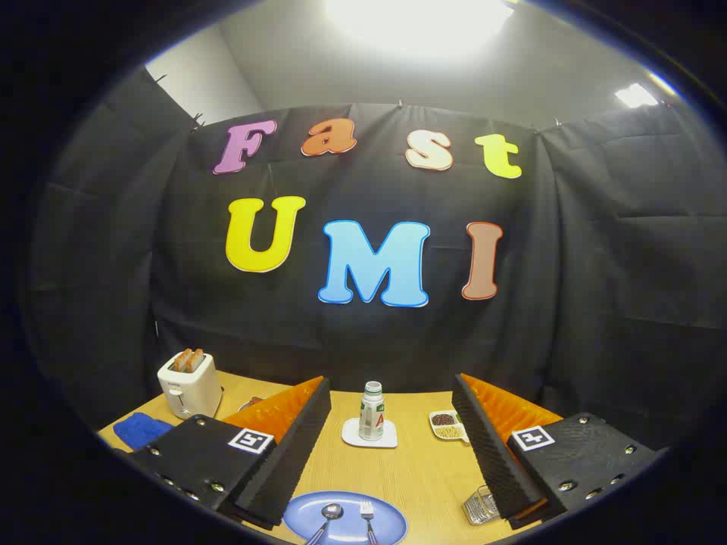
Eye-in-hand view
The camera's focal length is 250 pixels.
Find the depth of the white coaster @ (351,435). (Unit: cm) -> roughly 46.7 cm
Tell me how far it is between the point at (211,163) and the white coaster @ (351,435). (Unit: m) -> roughly 1.123 m
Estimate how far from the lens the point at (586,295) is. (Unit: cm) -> roughly 58.5 cm
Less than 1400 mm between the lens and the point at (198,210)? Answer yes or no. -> yes
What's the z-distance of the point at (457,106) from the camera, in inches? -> roughly 28.6 in
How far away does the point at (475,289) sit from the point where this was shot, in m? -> roughly 0.727 m
